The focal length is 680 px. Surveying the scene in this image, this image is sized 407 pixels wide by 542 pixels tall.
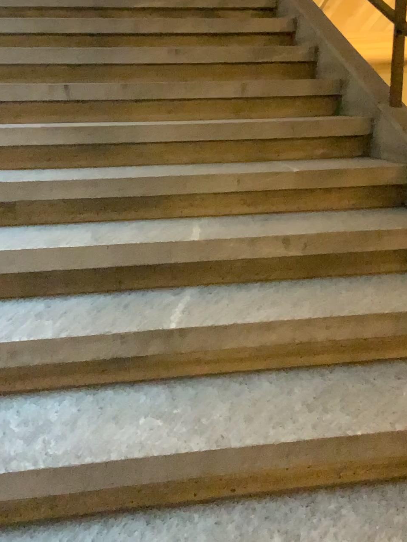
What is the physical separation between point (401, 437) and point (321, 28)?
7.67 feet

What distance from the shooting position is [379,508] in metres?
1.48

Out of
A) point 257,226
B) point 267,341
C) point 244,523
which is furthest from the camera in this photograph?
point 257,226

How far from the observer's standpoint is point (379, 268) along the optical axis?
2.14 meters

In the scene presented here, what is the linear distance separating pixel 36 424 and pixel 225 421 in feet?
1.39

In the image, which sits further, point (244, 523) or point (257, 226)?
point (257, 226)

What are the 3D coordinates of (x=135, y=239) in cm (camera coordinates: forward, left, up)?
(202, 20, 9)

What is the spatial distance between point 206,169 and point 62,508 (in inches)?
54.4

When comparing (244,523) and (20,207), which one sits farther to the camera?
(20,207)

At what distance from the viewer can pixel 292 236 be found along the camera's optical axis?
6.87 feet

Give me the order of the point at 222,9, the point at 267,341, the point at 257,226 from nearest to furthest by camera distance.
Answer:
1. the point at 267,341
2. the point at 257,226
3. the point at 222,9

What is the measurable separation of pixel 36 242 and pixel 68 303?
23cm

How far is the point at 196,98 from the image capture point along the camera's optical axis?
2898mm

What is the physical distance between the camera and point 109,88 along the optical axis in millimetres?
2899

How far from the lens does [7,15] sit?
134 inches

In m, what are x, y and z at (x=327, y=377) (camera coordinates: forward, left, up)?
(1.78, -0.32, -0.27)

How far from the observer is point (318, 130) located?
2.63 m

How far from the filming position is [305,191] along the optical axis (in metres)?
2.40

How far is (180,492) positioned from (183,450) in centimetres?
12

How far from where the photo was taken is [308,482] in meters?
1.54

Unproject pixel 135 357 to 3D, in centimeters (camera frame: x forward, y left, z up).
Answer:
(172, 17, -22)

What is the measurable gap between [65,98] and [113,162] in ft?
1.56
